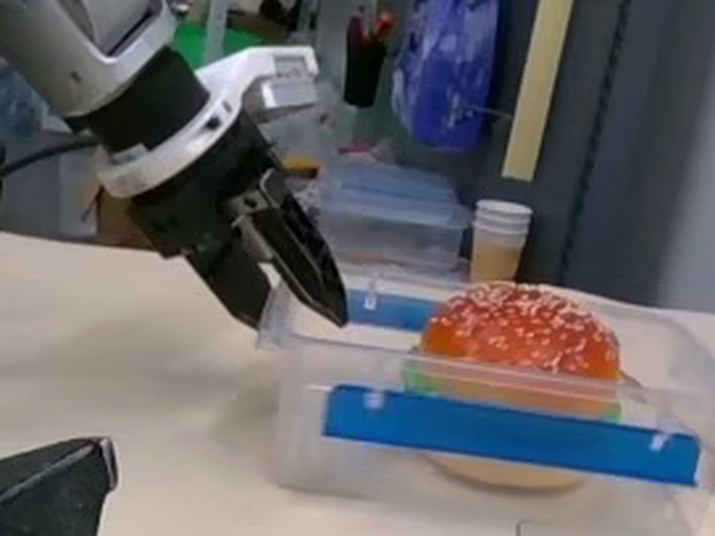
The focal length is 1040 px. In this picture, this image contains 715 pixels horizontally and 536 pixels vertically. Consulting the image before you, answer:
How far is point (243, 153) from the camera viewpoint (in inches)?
16.15

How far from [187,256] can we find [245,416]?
10.1 centimetres

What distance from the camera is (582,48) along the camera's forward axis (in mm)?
1193

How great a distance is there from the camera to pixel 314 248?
440 mm

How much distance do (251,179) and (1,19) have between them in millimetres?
102

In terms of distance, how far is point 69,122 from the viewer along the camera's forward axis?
39.6cm

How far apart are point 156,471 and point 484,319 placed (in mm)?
155

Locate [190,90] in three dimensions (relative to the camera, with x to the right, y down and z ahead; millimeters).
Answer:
(-61, -65, 400)

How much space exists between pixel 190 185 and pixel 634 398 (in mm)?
192

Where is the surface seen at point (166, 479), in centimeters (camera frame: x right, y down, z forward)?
(-7.7, 8.6, 42.2)

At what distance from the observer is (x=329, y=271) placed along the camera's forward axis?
44.5cm

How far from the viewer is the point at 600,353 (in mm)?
453

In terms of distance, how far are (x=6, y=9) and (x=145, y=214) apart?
86mm

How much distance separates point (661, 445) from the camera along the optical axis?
413mm

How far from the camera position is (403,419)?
1.267ft

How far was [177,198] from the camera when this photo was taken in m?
0.401

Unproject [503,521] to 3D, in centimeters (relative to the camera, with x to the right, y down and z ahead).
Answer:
(6.0, 10.4, 41.6)

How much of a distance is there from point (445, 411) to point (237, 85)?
0.496 ft
